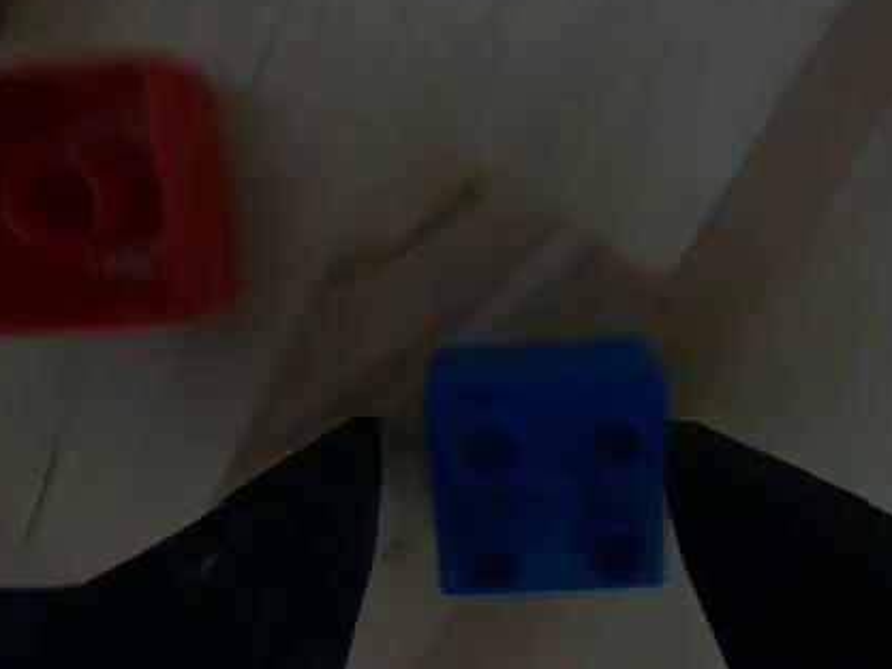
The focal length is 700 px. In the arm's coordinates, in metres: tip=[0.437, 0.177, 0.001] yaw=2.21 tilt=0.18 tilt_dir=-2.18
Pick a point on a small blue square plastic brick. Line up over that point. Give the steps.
Small blue square plastic brick: pixel (544, 462)
Going straight down, the gripper lands at: (531, 444)
Offset right in the image ~ 0.001 m
Offset up in the image ~ 0.002 m
Image right, in the arm's axes = (cos(yaw), sin(yaw)) = (cos(2.21), sin(2.21)) = (-0.597, 0.803)
Image up, in the arm's axes = (-sin(yaw), cos(yaw)) = (-0.803, -0.597)
Move = offset right * image right + offset up * image up = 0.001 * (-0.597, 0.803) + 0.002 * (-0.803, -0.597) = (-0.002, 0.000) m
Target = tip + move = (0.437, 0.177) + (-0.002, 0.000) = (0.435, 0.177) m
Length of the move = sqrt((-0.002)**2 + 0.000**2) = 0.002 m
Lined up before the move (within 0.02 m)? 0.002 < 0.02, so yes
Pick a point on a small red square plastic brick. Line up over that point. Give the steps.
Small red square plastic brick: pixel (56, 193)
Going straight down, the gripper lands at: (531, 444)
Offset right in the image ~ -0.059 m
Offset up in the image ~ 0.039 m
Image right, in the arm's axes = (cos(yaw), sin(yaw)) = (cos(2.21), sin(2.21)) = (-0.597, 0.803)
Image up, in the arm's axes = (-sin(yaw), cos(yaw)) = (-0.803, -0.597)
Move = offset right * image right + offset up * image up = -0.059 * (-0.597, 0.803) + 0.039 * (-0.803, -0.597) = (0.004, -0.071) m
Target = tip + move = (0.437, 0.177) + (0.004, -0.071) = (0.441, 0.106) m
Length of the move = sqrt(0.004**2 + (-0.071)**2) = 0.071 m
Lined up before the move (within 0.02 m)? 0.071 >= 0.02, so no
